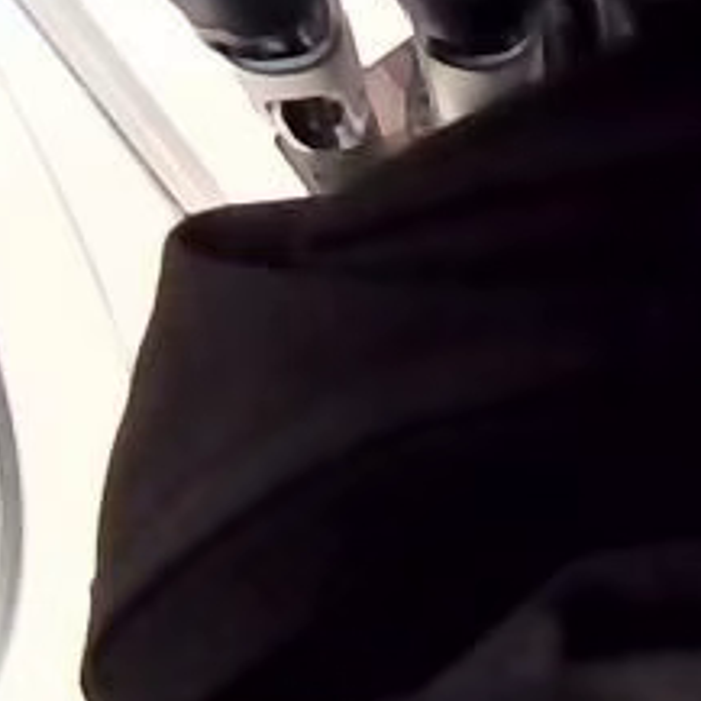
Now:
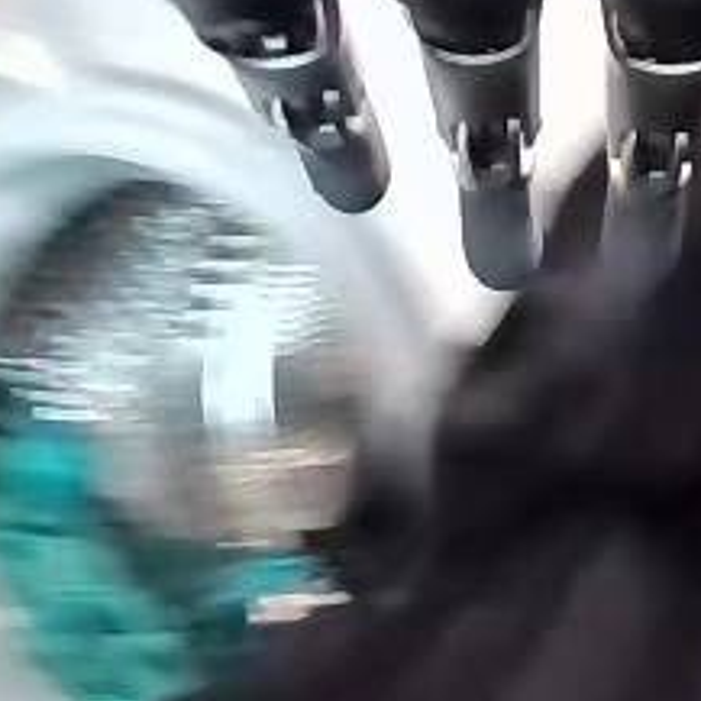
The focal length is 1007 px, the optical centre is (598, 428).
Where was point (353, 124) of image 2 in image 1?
on the gripper
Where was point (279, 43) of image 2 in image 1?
on the gripper
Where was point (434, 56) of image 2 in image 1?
on the gripper
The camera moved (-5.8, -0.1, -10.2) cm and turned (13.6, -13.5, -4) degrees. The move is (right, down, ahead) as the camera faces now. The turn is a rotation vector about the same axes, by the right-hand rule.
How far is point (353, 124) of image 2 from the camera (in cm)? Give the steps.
Match in image 1: it moves with the camera, so can't triangulate
Estimated depth ≈ 14.7 cm
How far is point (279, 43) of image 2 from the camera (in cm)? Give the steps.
Match in image 1: it moves with the camera, so can't triangulate
Estimated depth ≈ 11.8 cm
